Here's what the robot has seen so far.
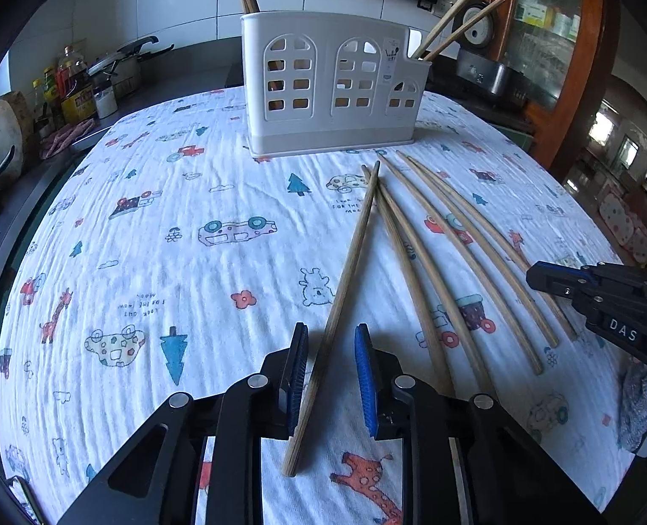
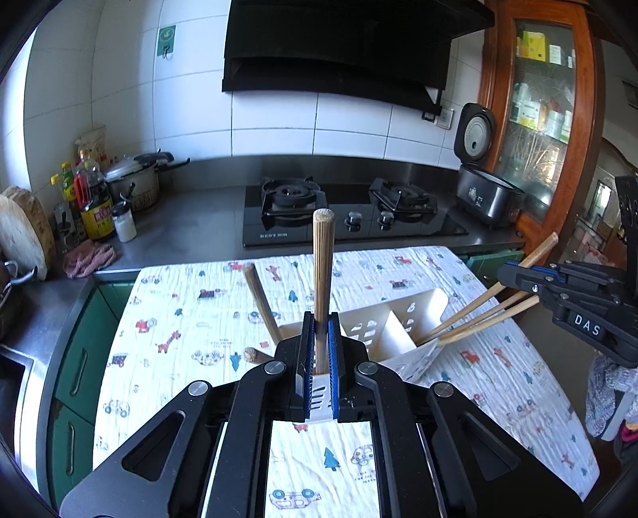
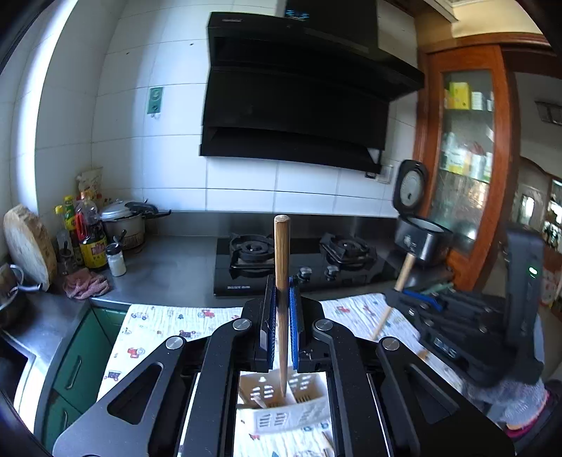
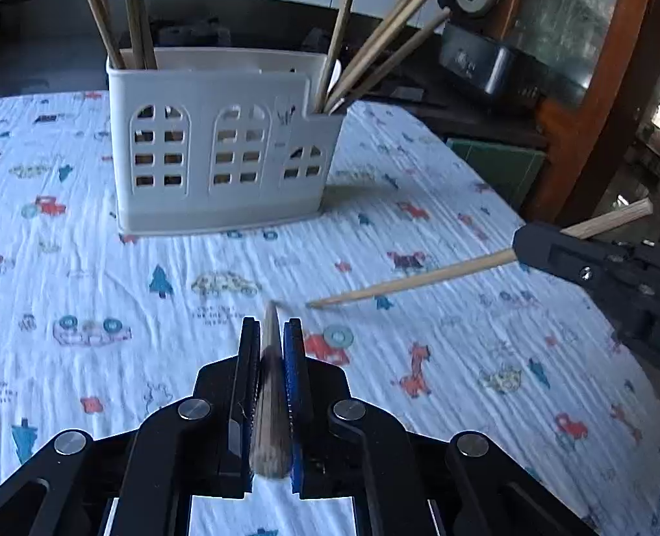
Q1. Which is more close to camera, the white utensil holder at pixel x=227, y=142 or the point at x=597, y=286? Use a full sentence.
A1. Checking the white utensil holder at pixel x=227, y=142 against the point at x=597, y=286, the one with less depth is the point at x=597, y=286.

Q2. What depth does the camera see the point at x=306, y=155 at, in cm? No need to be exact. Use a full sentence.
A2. The camera's distance to the point at x=306, y=155 comes out to 33 centimetres.

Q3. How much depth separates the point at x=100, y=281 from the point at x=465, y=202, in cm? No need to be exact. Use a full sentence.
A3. Relative to the camera, the point at x=465, y=202 is deeper than the point at x=100, y=281 by 24 centimetres.

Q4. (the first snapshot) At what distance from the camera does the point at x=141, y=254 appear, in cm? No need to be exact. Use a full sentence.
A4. Measured from the camera, the point at x=141, y=254 is 16 centimetres away.

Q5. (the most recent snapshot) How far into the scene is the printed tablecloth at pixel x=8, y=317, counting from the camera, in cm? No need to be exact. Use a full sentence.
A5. The camera is separated from the printed tablecloth at pixel x=8, y=317 by 21 centimetres.

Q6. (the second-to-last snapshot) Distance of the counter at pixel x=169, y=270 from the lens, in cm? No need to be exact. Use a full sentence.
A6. The counter at pixel x=169, y=270 sits 69 centimetres from the camera.

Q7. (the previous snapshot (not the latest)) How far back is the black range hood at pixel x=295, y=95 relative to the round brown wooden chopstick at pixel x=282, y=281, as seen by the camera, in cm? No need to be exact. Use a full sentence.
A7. From the camera, the black range hood at pixel x=295, y=95 is more distant than the round brown wooden chopstick at pixel x=282, y=281 by 70 centimetres.

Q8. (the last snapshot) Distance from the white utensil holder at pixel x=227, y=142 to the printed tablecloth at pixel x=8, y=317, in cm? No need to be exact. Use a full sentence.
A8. The real-world distance between the printed tablecloth at pixel x=8, y=317 and the white utensil holder at pixel x=227, y=142 is approximately 21 centimetres.

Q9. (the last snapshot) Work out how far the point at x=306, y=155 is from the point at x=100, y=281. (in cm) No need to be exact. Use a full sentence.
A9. In the real scene, the point at x=306, y=155 and the point at x=100, y=281 are separated by 20 centimetres, point to point.

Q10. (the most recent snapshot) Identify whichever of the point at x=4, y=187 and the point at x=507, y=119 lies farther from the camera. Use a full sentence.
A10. In terms of distance to the camera, between the point at x=4, y=187 and the point at x=507, y=119 the larger belongs to the point at x=507, y=119.

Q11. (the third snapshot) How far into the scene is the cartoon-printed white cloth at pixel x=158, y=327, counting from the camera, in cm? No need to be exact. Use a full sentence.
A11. The camera's distance to the cartoon-printed white cloth at pixel x=158, y=327 comes out to 43 centimetres.

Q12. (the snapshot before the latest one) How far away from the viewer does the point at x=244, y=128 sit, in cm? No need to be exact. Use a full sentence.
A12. Seen from the camera, the point at x=244, y=128 lies at a depth of 86 centimetres.

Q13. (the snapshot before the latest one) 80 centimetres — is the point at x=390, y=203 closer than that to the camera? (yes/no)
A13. No.

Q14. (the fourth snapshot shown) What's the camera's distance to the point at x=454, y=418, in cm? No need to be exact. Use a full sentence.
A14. The camera is separated from the point at x=454, y=418 by 26 centimetres.

